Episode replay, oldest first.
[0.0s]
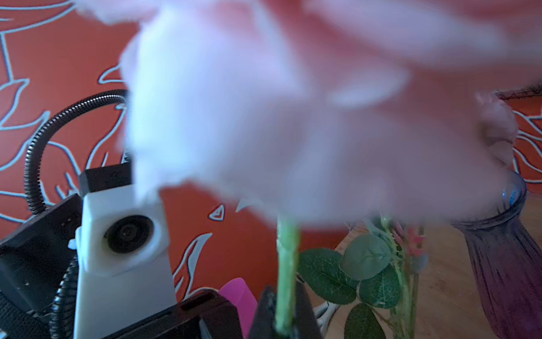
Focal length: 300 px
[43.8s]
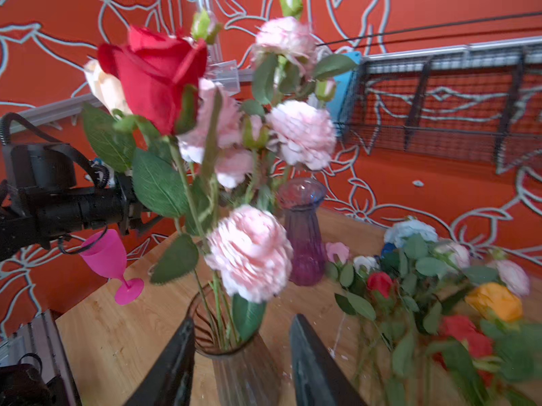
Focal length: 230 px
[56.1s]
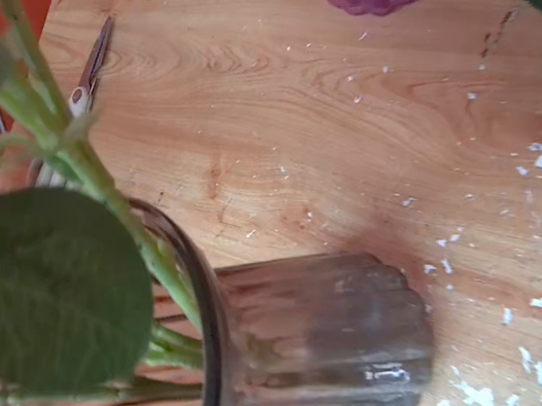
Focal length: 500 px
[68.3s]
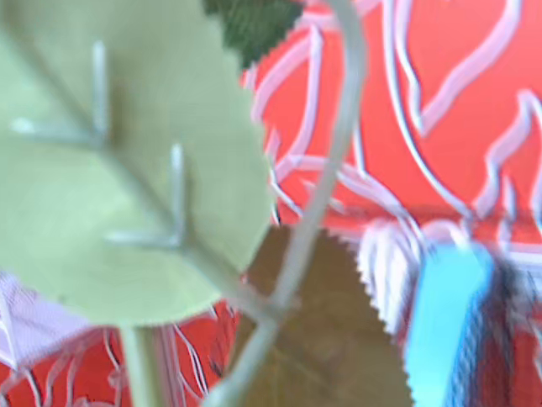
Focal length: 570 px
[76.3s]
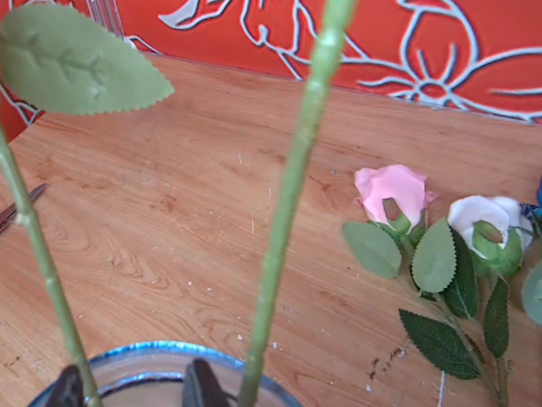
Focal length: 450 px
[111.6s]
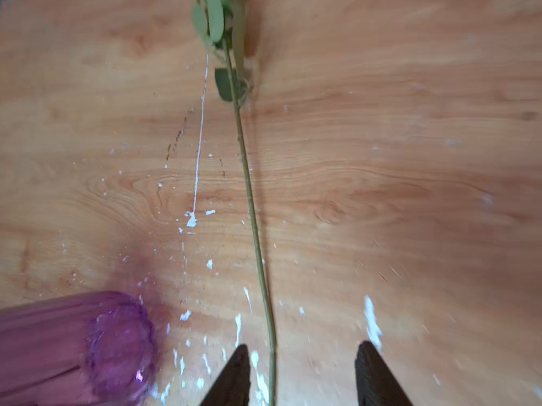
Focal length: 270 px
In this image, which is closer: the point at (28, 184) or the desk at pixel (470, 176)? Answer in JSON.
{"answer": "desk at pixel (470, 176)"}
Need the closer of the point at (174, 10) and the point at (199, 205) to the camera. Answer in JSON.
{"answer": "point at (199, 205)"}
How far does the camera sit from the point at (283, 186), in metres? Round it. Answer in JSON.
{"answer_m": 0.22}
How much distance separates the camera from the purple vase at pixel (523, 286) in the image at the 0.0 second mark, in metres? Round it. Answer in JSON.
{"answer_m": 0.36}
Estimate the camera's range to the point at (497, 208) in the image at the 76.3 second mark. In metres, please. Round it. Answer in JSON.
{"answer_m": 0.41}
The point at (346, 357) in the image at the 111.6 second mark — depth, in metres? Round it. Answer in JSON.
{"answer_m": 0.17}
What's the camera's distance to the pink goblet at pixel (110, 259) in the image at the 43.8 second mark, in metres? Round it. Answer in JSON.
{"answer_m": 0.47}
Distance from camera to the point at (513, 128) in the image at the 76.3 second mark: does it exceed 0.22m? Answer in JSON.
{"answer": true}
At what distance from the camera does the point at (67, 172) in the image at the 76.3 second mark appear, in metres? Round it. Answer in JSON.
{"answer_m": 0.53}
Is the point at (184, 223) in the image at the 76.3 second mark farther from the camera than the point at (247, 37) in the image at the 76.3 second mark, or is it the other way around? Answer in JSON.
{"answer": "point at (247, 37) in the image at the 76.3 second mark"}
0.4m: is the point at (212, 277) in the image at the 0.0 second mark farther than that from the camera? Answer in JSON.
{"answer": true}
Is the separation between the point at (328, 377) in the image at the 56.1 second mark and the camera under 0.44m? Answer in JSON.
{"answer": true}
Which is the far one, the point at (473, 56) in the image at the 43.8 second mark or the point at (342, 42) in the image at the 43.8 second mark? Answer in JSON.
{"answer": "point at (342, 42) in the image at the 43.8 second mark"}
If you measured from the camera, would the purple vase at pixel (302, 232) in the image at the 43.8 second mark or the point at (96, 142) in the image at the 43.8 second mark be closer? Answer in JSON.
{"answer": "point at (96, 142) in the image at the 43.8 second mark"}
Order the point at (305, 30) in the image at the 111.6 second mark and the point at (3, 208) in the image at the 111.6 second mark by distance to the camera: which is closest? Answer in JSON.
{"answer": "point at (305, 30) in the image at the 111.6 second mark"}
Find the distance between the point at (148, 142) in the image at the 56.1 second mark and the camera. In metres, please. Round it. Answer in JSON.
{"answer_m": 0.47}
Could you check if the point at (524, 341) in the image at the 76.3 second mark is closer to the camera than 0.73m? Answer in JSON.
{"answer": true}
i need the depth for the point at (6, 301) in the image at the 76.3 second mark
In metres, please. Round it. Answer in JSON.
{"answer_m": 0.41}
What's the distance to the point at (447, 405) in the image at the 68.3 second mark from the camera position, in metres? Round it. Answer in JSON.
{"answer_m": 0.44}
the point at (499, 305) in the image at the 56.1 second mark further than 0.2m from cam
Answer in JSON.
{"answer": true}
